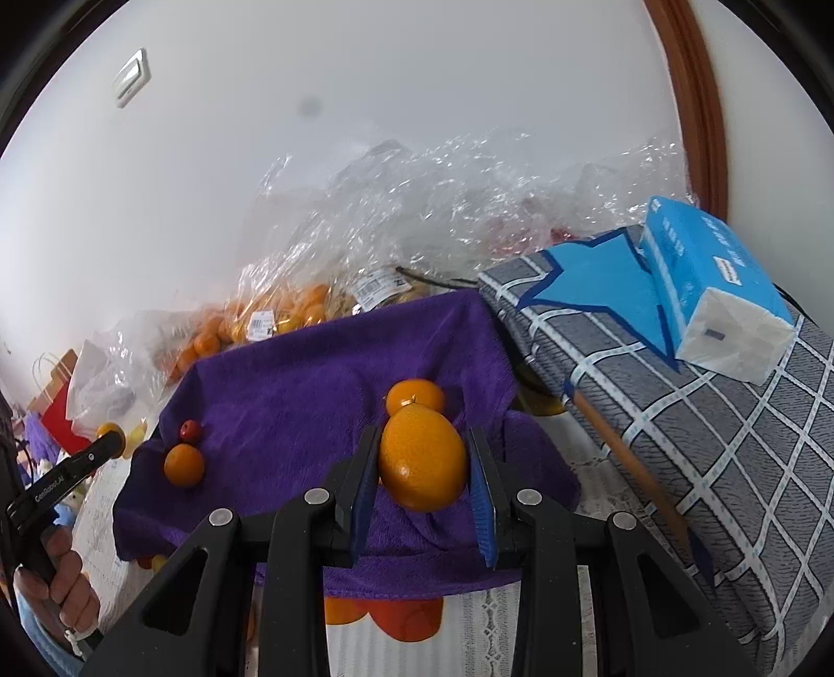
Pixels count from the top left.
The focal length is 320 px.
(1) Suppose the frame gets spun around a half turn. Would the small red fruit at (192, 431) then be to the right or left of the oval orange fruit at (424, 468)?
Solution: Right
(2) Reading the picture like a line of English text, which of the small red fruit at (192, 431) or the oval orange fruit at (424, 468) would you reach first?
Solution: The small red fruit
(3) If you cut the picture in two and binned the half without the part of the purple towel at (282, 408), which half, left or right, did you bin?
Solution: Right
